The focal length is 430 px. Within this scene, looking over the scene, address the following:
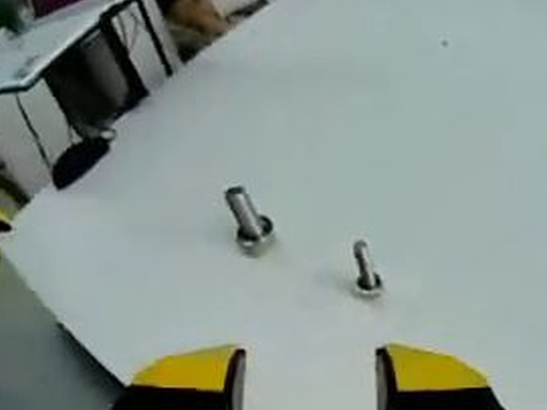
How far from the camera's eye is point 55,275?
46.8 centimetres

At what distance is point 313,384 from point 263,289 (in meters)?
0.10

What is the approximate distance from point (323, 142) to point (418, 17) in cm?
36.8

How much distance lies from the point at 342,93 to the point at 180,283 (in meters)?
0.33

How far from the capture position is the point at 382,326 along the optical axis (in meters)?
0.30

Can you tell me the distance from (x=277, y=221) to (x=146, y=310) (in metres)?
0.15

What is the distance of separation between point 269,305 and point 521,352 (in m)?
0.20

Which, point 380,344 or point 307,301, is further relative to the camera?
point 307,301

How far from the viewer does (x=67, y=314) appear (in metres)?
0.41

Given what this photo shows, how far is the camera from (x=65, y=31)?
26.98 inches

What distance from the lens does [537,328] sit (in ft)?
0.84

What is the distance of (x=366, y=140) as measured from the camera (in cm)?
46.9

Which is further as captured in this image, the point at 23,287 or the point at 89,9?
the point at 89,9

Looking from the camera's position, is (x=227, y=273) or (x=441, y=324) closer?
(x=441, y=324)

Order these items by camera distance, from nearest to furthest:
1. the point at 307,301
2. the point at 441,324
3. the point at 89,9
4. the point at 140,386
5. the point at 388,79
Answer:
1. the point at 140,386
2. the point at 441,324
3. the point at 307,301
4. the point at 388,79
5. the point at 89,9

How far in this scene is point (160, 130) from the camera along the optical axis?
2.125 feet

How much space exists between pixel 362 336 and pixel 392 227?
109mm

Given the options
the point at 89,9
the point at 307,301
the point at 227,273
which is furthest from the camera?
the point at 89,9

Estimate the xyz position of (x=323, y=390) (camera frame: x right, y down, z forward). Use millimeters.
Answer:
(35, 133, 283)

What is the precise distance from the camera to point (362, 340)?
0.30 m

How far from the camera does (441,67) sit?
0.53 m

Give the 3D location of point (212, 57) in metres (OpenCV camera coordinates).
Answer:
(-0.122, -0.291, 0.808)

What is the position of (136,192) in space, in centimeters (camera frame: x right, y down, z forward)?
(-17.9, -1.4, 54.0)
